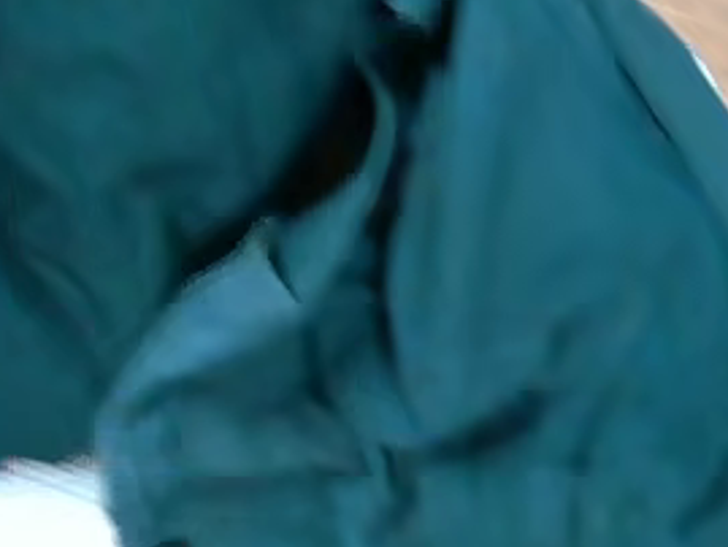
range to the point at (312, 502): 30.9 centimeters.
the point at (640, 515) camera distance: 31.7 centimeters.
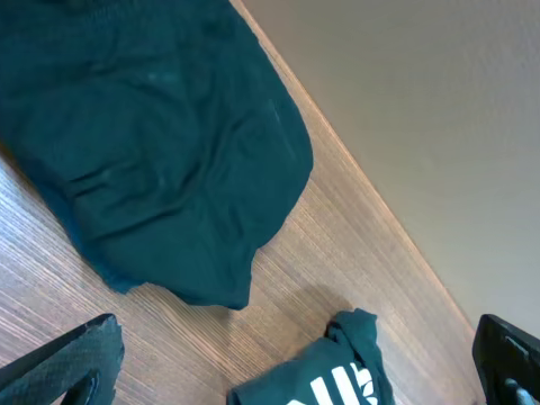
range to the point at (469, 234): 57.6 centimeters.
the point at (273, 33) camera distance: 53.6 centimeters.
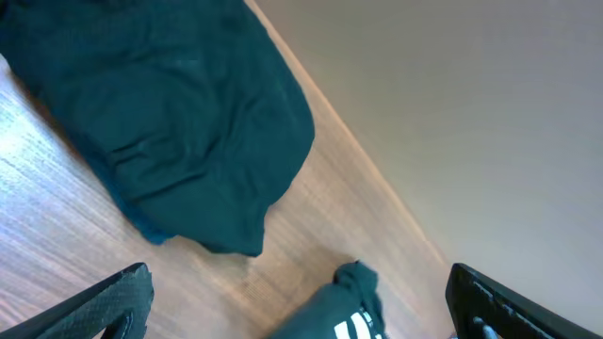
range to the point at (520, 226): 56.3 centimeters.
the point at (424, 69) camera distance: 45.4 centimeters.
